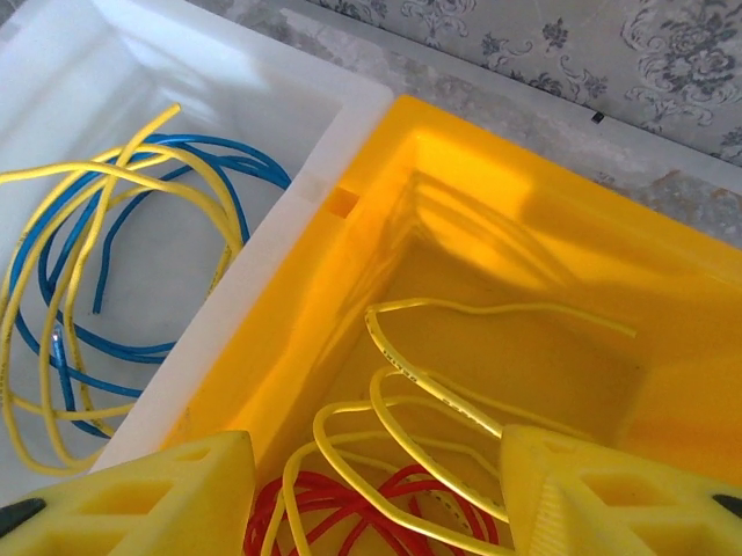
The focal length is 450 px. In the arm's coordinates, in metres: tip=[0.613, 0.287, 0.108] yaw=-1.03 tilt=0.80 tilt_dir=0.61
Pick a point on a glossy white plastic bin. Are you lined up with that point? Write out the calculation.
Glossy white plastic bin: at (91, 68)
Going straight down, the gripper lands at: (391, 448)
Gap right in the image ~ -0.095 m
Gap up in the image ~ 0.123 m
Image right, in the arm's axes = (cos(yaw), sin(yaw)) = (cos(-1.03), sin(-1.03)) = (0.515, -0.857)
Image up, in the arm's axes = (-sin(yaw), cos(yaw)) = (0.857, 0.515)
Move = gap right * image right + gap up * image up = -0.095 * (0.515, -0.857) + 0.123 * (0.857, 0.515) = (0.056, 0.145) m
Goal = tip + move = (0.613, 0.287) + (0.056, 0.145) = (0.669, 0.432) m
Distance to move = sqrt(0.056**2 + 0.145**2) = 0.155 m
Lined up (within 0.02 m)? 0.155 >= 0.02, so no
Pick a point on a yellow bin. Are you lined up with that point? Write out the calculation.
Yellow bin: at (444, 211)
Going straight down, the gripper lands at: (391, 448)
Gap right in the image ~ 0.021 m
Gap up in the image ~ 0.068 m
Image right, in the arm's axes = (cos(yaw), sin(yaw)) = (cos(-1.03), sin(-1.03)) = (0.515, -0.857)
Image up, in the arm's axes = (-sin(yaw), cos(yaw)) = (0.857, 0.515)
Move = gap right * image right + gap up * image up = 0.021 * (0.515, -0.857) + 0.068 * (0.857, 0.515) = (0.069, 0.017) m
Goal = tip + move = (0.613, 0.287) + (0.069, 0.017) = (0.682, 0.304) m
Distance to move = sqrt(0.069**2 + 0.017**2) = 0.071 m
Lined up (within 0.02 m)? 0.071 >= 0.02, so no
